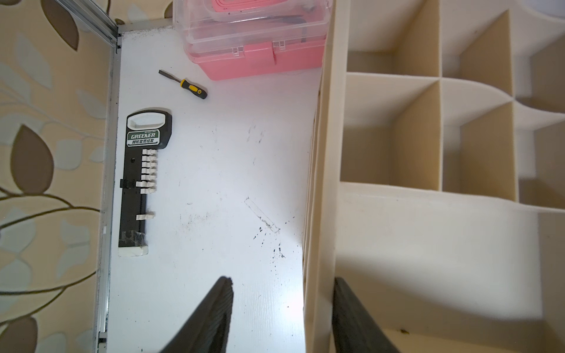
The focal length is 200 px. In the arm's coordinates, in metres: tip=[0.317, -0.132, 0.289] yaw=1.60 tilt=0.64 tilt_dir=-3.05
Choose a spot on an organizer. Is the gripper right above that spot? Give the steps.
Organizer: pixel (477, 219)
Where the gripper would land: (289, 231)
Gap right in the picture ≈ 0.128 m
Gap up in the picture ≈ 0.028 m
Picture right, in the arm's axes = (cos(yaw), sin(yaw)) = (cos(1.60), sin(1.60)) = (-0.029, 1.000)
Picture up, in the arm's axes = (-sin(yaw), cos(yaw)) = (-1.000, -0.029)
Move = gap right × picture right + gap up × picture up = 0.128 × (-0.029, 1.000) + 0.028 × (-1.000, -0.029) = (-0.032, 0.127) m
Target = tip + move = (0.317, -0.132) + (-0.032, 0.127) = (0.285, -0.005) m
Distance to move = √((-0.032)² + 0.127²) = 0.131 m
Lined up (within 0.02 m)? 0.131 ≥ 0.02, so no
